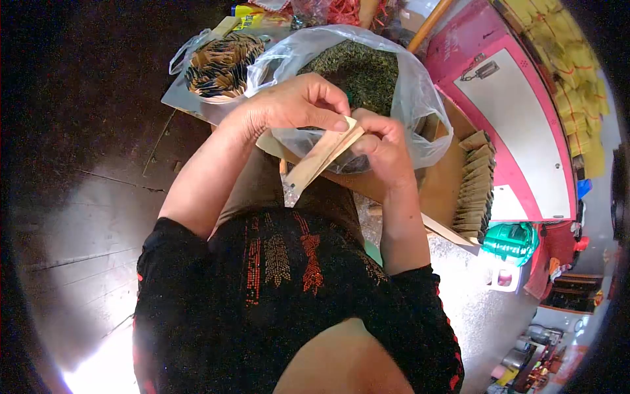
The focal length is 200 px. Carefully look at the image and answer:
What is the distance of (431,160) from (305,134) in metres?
0.238

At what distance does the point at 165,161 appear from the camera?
460mm

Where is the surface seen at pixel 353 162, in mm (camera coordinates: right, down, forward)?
(65, -63, 389)

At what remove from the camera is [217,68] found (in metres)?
0.278

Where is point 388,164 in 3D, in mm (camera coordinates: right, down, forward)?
(83, -38, 235)

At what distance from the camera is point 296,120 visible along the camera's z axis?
0.646 ft

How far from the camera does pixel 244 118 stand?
0.190 m

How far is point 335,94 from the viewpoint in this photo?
0.675ft

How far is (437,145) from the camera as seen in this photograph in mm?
312

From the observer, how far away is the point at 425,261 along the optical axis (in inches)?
12.18

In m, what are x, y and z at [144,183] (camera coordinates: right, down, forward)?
(-0.498, -0.031, 0.407)

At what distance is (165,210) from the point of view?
200mm

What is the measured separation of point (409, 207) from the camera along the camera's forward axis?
277 mm
